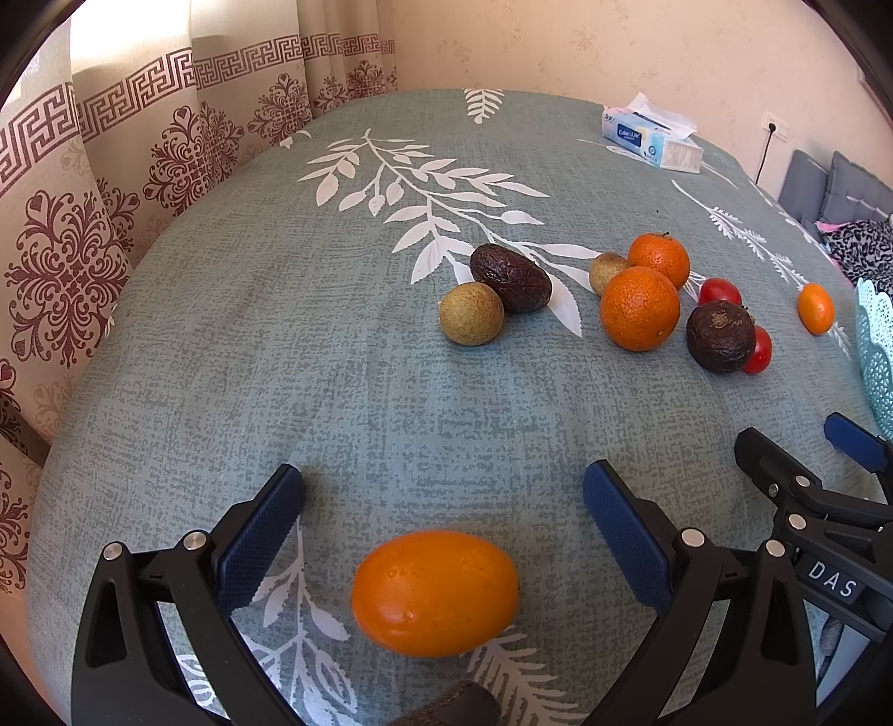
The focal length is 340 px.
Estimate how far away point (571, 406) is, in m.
0.12
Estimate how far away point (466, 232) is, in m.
0.20
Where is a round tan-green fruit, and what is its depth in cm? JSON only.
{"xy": [473, 313], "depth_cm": 13.0}
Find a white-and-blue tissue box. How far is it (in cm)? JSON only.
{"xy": [652, 132], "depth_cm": 28.5}
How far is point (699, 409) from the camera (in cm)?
12.1
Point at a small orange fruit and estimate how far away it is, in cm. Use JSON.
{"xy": [662, 253], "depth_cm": 15.1}
